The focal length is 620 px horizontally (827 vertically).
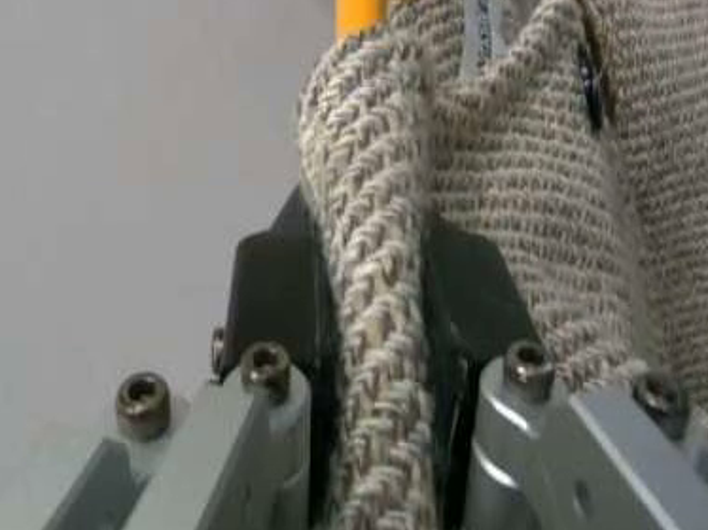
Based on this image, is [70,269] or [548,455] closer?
[548,455]

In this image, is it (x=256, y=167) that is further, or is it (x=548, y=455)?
(x=256, y=167)

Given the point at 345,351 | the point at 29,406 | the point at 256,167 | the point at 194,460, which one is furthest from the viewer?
the point at 256,167

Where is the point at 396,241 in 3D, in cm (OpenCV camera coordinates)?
(0.8, -0.3, 11.4)

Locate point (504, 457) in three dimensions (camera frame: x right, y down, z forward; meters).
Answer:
(0.022, 0.021, 0.093)

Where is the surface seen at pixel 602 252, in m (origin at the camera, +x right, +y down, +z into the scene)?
(0.065, -0.003, 0.168)

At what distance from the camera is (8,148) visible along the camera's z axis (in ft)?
1.58

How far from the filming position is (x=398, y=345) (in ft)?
0.35

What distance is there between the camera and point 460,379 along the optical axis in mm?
99

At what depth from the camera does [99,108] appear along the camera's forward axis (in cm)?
54.9

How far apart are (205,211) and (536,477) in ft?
1.77

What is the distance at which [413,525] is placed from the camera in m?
0.10

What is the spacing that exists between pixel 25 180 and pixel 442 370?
1.577 feet

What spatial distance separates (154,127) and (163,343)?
166mm

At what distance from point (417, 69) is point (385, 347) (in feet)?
0.18

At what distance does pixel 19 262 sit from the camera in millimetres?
462

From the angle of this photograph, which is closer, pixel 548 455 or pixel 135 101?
pixel 548 455

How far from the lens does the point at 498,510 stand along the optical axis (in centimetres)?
9.6

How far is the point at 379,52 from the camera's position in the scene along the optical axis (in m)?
0.13

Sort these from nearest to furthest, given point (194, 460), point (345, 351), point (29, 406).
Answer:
point (194, 460)
point (345, 351)
point (29, 406)

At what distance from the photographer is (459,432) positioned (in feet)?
0.33

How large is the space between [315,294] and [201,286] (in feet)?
1.61

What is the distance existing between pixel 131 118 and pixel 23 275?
0.548 ft
